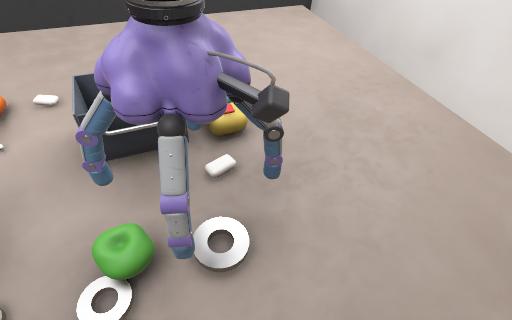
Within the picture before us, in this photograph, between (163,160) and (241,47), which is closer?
(163,160)

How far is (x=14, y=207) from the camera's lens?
0.384 meters

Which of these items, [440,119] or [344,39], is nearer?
[440,119]

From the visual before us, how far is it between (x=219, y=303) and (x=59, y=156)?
32.9 cm

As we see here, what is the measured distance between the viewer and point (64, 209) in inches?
15.20

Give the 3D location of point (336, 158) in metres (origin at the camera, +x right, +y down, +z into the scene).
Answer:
(0.129, -0.002, 0.482)

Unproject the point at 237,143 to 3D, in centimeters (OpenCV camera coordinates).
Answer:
(-3.0, -2.7, 49.3)

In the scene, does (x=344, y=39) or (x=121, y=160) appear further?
(x=344, y=39)

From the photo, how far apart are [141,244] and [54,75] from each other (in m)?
0.483

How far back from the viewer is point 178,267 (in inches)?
13.44

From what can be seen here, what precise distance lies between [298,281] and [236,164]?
19.4 cm

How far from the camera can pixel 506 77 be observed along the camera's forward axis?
0.715m

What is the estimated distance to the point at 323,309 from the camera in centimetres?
31.9

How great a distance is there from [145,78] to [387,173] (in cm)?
38.2

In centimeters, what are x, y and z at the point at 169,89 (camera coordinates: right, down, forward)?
(-6.6, -5.4, 22.9)

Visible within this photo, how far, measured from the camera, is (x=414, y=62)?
93.4 centimetres

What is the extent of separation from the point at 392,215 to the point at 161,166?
320 mm

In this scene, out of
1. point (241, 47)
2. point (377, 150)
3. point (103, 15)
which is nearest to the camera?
point (377, 150)

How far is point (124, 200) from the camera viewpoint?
401 millimetres

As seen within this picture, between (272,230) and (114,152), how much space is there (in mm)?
256

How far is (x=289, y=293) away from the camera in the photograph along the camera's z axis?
32.8 centimetres

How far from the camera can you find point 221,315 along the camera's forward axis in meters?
0.309

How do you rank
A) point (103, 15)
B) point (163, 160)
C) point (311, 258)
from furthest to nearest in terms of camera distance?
point (103, 15)
point (311, 258)
point (163, 160)
